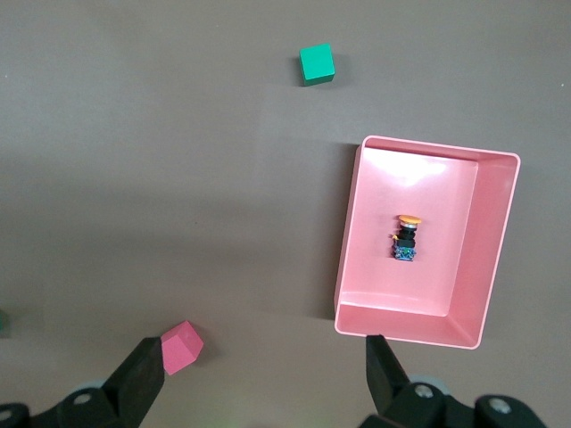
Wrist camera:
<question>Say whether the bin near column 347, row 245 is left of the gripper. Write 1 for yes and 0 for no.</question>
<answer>0</answer>
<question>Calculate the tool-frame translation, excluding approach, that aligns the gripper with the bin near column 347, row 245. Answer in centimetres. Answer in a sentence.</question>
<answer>You'd move 11.1 cm right and 3.5 cm down.</answer>
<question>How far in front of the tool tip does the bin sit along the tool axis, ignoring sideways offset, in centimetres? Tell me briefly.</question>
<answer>Something like 39.2 cm.</answer>
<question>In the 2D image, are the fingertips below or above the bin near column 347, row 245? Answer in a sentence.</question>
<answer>In the 2D image, the fingertips are below the bin near column 347, row 245.</answer>
